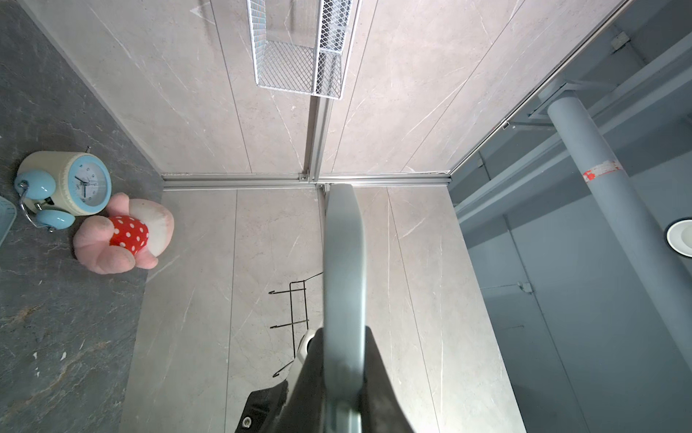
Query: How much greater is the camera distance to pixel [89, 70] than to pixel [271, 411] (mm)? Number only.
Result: 224
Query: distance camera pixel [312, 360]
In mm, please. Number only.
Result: 75
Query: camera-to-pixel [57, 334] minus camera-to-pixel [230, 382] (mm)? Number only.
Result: -237
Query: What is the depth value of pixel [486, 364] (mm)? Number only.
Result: 721
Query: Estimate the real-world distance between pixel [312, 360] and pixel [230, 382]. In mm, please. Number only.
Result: 663
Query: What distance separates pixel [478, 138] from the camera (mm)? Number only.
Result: 759
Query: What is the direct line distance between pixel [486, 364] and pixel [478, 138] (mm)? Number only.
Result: 620
